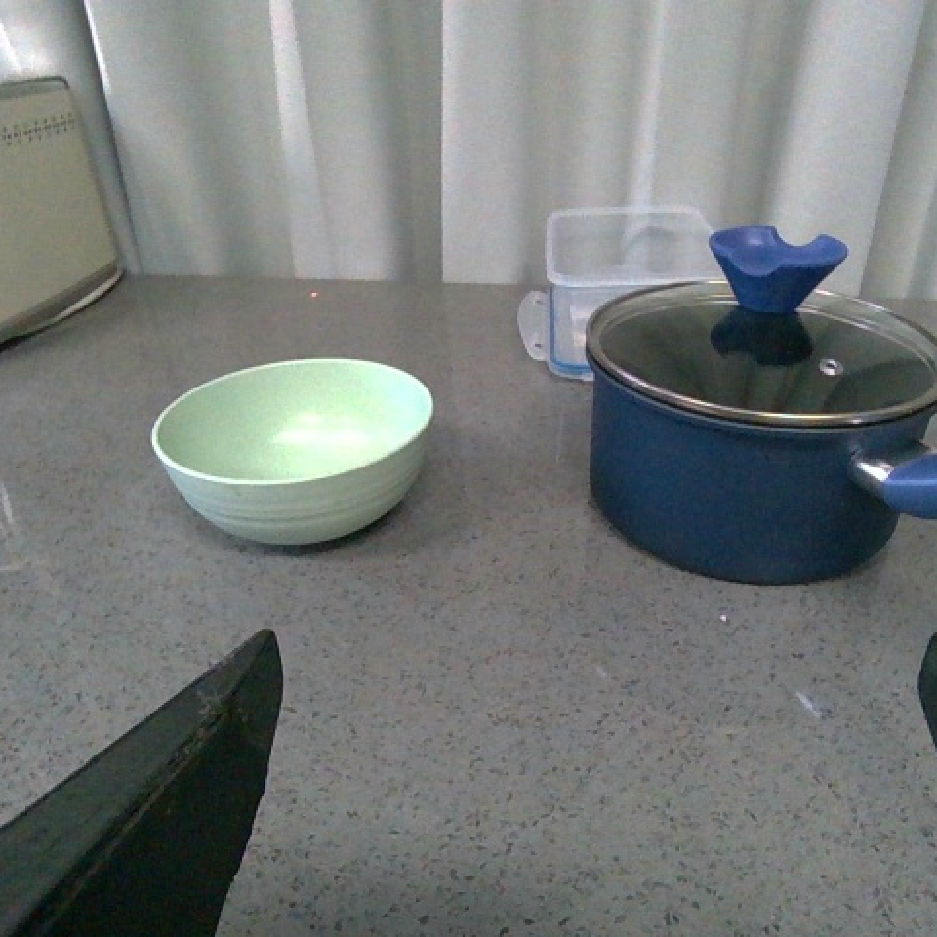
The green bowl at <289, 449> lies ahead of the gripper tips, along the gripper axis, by 308mm.
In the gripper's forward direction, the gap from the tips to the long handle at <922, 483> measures 175mm.
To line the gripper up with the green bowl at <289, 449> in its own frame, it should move 139mm to the left and 134mm down.
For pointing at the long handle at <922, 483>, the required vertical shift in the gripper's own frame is down.
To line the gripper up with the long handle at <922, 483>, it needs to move 142mm to the right.
